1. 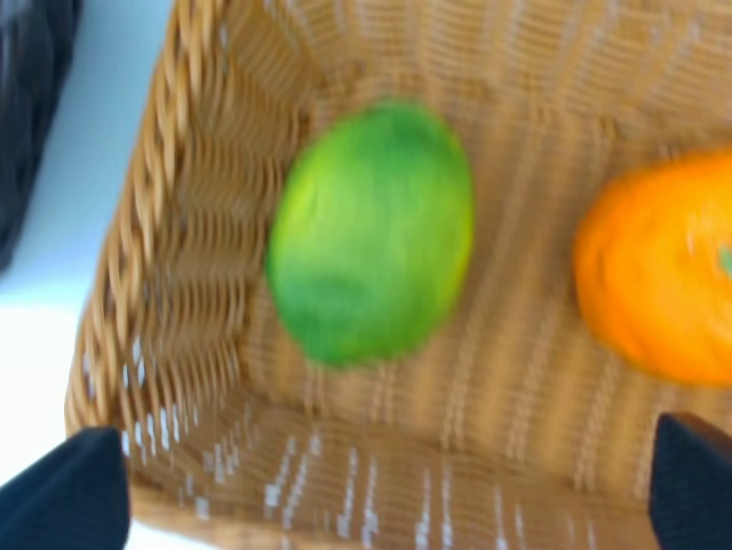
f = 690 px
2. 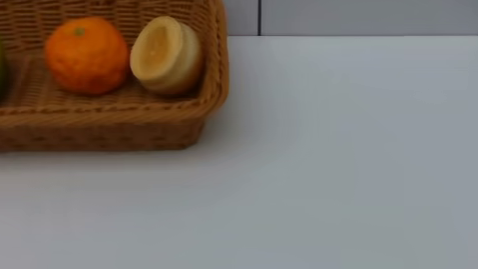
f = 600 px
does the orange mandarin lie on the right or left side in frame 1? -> right
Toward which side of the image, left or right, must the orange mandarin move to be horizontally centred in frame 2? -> right
